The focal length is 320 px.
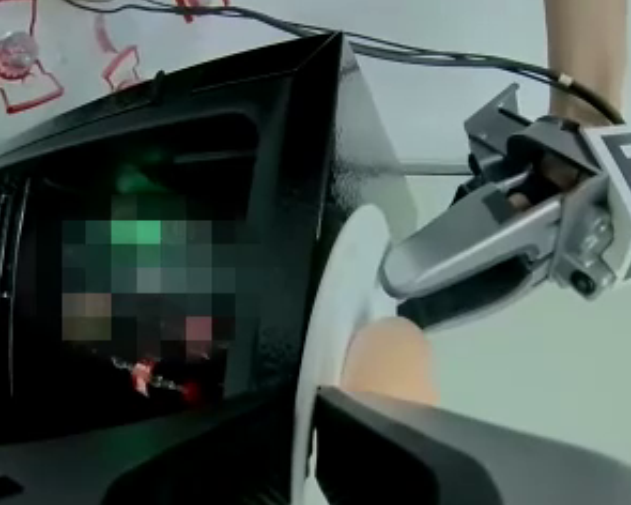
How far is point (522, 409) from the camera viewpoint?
2.170 feet

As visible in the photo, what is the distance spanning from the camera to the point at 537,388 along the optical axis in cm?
64.8

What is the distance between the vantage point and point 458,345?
737mm

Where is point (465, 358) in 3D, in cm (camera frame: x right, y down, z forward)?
(36.0, 25.9, 73.1)

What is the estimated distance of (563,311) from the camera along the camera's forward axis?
62.9 cm

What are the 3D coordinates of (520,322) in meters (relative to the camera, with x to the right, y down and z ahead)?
(0.473, 0.166, 0.673)

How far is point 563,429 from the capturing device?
612mm

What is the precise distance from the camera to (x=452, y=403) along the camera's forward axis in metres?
0.740

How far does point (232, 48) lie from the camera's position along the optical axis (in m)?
0.714

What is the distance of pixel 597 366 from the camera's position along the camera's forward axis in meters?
0.586

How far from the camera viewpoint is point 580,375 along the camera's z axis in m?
0.603
